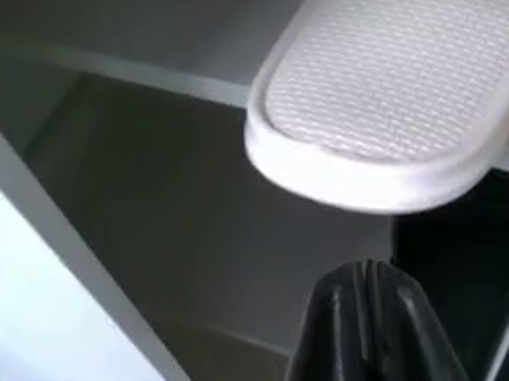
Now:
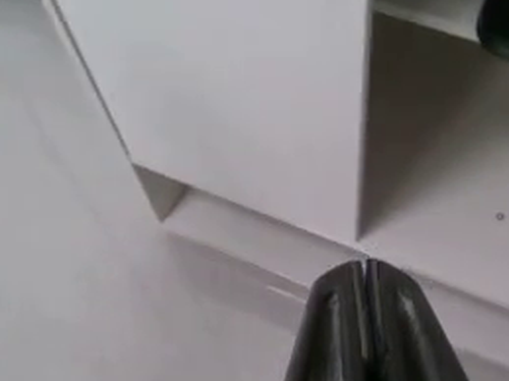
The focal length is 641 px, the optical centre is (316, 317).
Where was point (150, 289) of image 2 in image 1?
out of view
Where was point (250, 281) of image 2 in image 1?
out of view
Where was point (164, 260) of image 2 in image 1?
out of view
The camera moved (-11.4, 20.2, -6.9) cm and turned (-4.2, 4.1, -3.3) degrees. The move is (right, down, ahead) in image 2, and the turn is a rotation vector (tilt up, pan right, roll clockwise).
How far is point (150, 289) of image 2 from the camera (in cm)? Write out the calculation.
Match in image 1: out of view, so can't triangulate
Depth ≈ 83.8 cm
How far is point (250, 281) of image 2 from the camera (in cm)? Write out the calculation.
Match in image 1: out of view, so can't triangulate
Depth ≈ 81.8 cm
